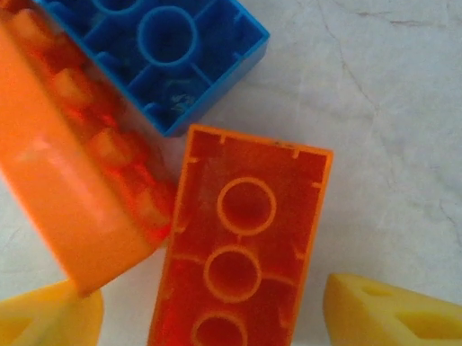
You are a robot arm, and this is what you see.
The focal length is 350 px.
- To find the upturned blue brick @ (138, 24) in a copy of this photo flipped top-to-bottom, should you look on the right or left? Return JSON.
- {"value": "left"}
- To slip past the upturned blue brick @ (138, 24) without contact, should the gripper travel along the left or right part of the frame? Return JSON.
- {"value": "right"}
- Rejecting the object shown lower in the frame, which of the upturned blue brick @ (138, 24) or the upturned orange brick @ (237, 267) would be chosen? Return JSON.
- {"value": "the upturned blue brick"}
